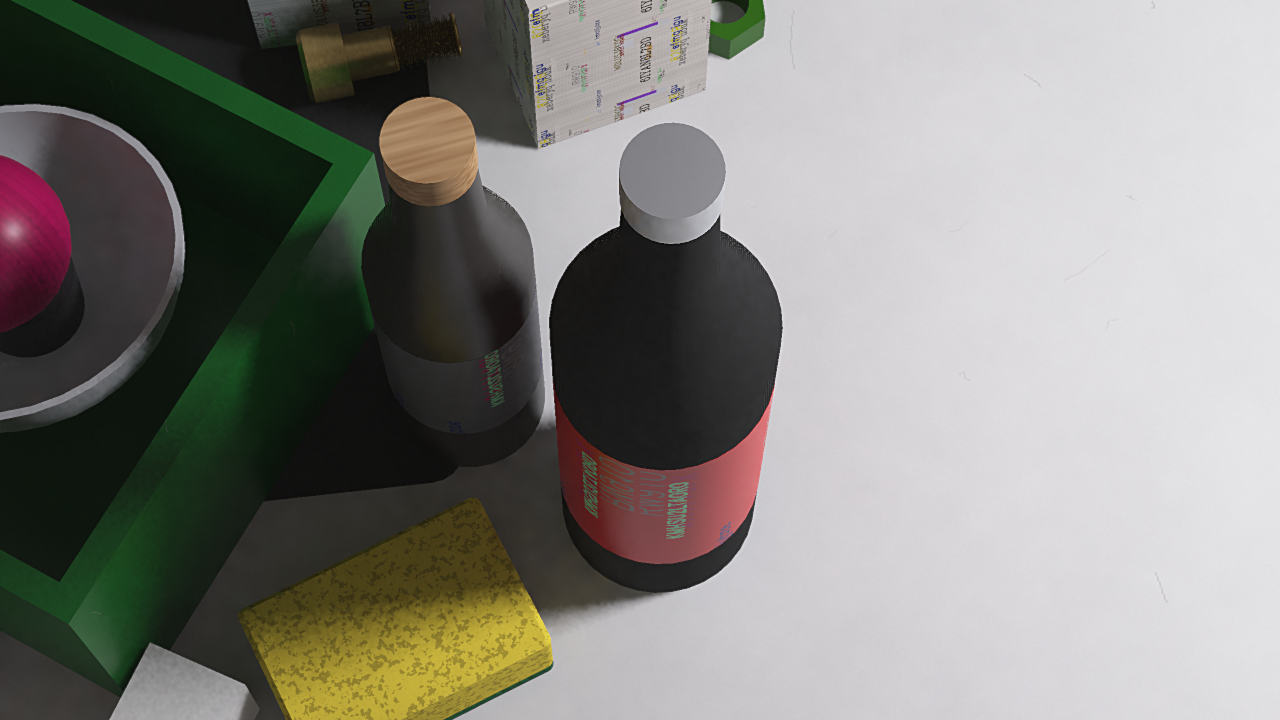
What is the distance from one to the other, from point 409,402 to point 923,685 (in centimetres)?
22.5

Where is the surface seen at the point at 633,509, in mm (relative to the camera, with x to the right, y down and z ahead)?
(-2, 52, 860)

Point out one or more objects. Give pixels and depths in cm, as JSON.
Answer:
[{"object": "bolt", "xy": [369, 53], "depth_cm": 101.0}]

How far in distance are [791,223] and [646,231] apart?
32.4 cm

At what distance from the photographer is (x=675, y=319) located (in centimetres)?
74.5

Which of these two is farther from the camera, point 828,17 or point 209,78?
point 828,17

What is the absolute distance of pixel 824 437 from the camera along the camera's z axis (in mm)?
979

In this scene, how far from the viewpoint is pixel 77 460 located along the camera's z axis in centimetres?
96.8

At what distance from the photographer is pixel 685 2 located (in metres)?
0.956

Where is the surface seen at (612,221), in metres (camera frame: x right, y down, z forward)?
(-0.011, -0.057, 1.013)

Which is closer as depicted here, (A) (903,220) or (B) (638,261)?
(B) (638,261)

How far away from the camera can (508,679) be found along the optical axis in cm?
92.4

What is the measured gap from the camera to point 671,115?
103.0 centimetres

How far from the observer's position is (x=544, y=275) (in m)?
1.004

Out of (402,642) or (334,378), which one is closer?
(402,642)

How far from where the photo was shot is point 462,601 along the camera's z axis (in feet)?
2.993

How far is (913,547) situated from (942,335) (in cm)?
9.1

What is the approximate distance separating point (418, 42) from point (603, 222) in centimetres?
10.7
